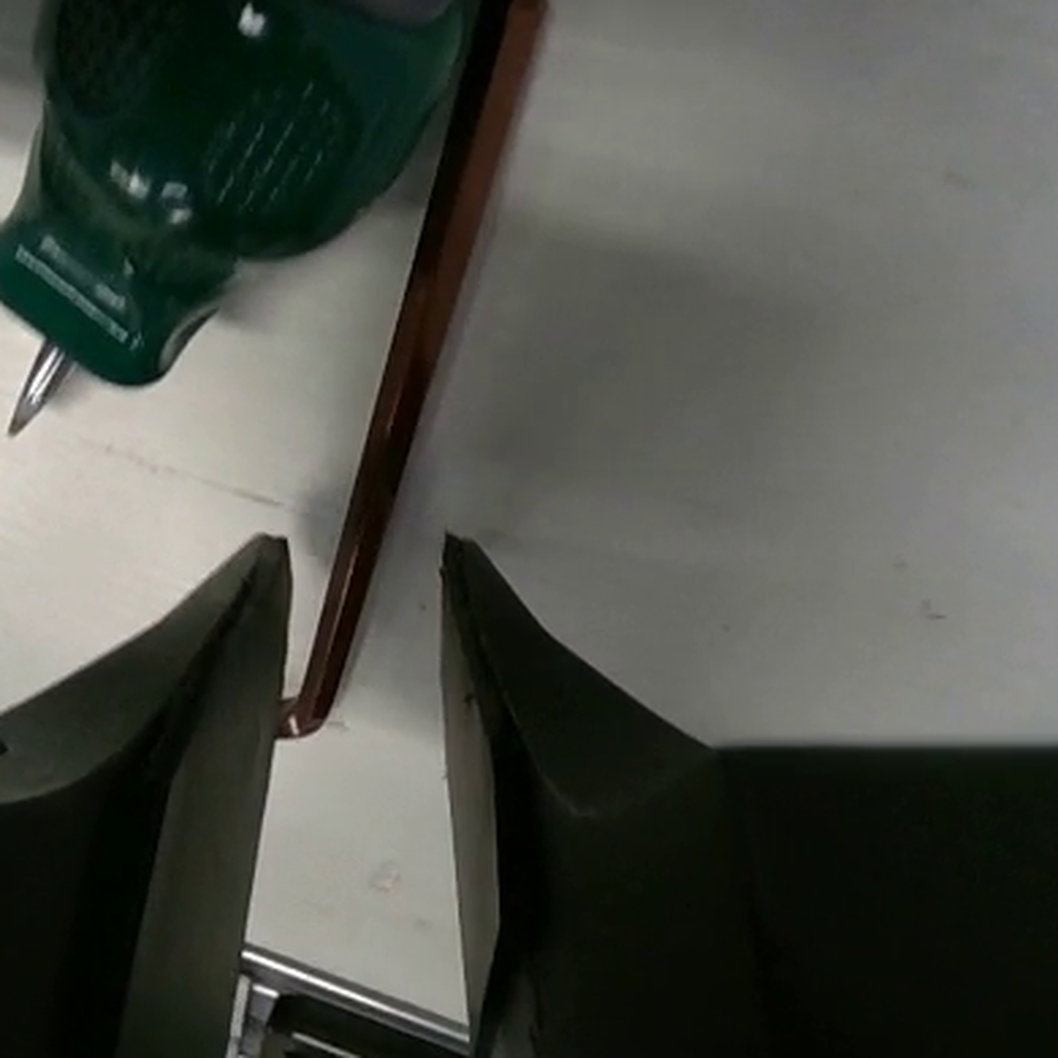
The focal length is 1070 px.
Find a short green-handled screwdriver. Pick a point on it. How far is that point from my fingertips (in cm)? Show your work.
Where the fingertips would meet: pixel (359, 560), depth ≈ 14.9 cm
Short green-handled screwdriver: pixel (250, 33), depth ≈ 8.1 cm
Forward = object depth - fingertip depth = 8.1 - 14.9 = -6.8 cm
Right of the fingertips ≈ -0.5 cm
Down from the fingertips ≈ -4.8 cm
Total distance = √(forward² + right² + down²) = √((-6.8)² + (-0.5)² + (-4.8)²) = 8.3 cm
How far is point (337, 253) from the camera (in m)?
0.13
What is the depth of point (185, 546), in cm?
17.0
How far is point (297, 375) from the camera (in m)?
0.14
